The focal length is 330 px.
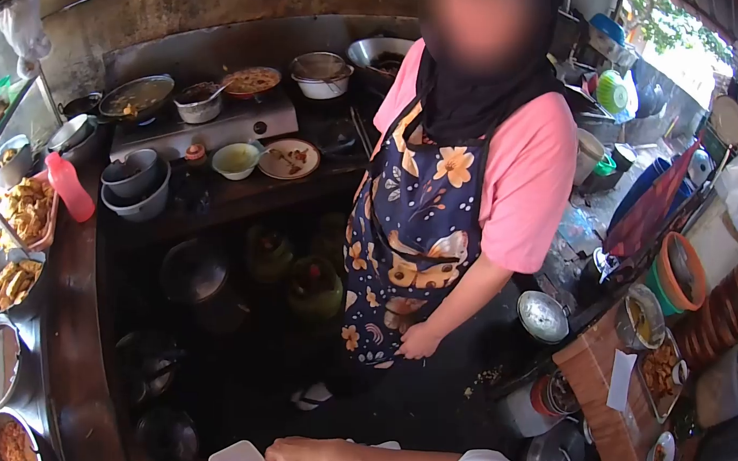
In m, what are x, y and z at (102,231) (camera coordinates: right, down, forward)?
(-0.743, 0.000, 0.709)

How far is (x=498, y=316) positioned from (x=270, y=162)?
137.1cm

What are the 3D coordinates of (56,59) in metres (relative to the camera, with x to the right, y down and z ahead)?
(-1.304, -0.777, 0.791)

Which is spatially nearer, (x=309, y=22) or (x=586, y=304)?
(x=309, y=22)

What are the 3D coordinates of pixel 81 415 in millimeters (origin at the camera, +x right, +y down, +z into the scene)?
(-549, 377, 388)

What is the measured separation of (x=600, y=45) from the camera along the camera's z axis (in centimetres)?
190.9

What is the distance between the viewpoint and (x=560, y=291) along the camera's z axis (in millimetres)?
1827

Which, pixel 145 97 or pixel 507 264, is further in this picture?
pixel 145 97

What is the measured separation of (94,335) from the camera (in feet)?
1.714

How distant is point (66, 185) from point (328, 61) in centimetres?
115.8

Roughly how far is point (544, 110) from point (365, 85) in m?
1.091

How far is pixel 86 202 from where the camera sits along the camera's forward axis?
682 mm

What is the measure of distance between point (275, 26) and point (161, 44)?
0.507 metres

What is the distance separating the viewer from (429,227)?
0.605m

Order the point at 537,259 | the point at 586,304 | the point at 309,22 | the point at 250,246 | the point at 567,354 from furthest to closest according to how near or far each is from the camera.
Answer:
the point at 586,304, the point at 250,246, the point at 309,22, the point at 567,354, the point at 537,259

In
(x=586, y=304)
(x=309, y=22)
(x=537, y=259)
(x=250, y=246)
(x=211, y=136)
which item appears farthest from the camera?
(x=586, y=304)

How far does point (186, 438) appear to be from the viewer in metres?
0.913

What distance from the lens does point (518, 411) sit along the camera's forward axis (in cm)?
118.5

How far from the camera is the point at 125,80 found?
3.424 feet

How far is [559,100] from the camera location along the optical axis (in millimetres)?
424

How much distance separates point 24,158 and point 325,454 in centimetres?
129.6

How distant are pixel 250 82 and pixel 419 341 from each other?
109.0 centimetres

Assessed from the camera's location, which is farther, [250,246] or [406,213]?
[250,246]
